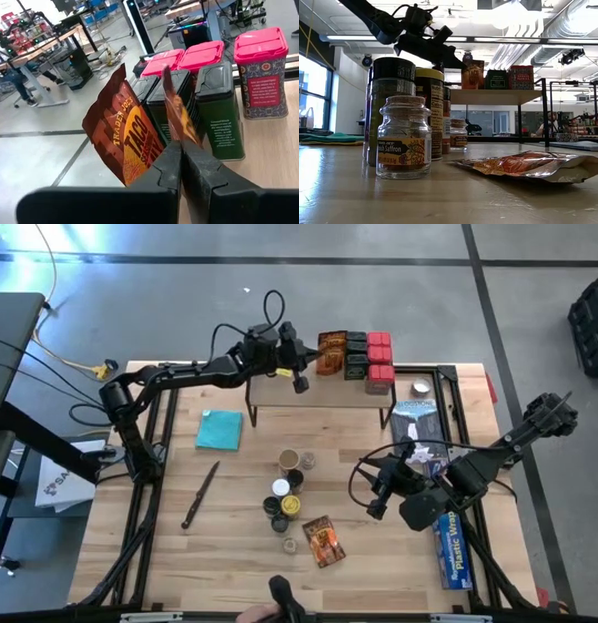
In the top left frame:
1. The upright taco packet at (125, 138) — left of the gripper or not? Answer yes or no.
yes
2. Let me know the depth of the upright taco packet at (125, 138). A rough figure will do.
about 0.14 metres
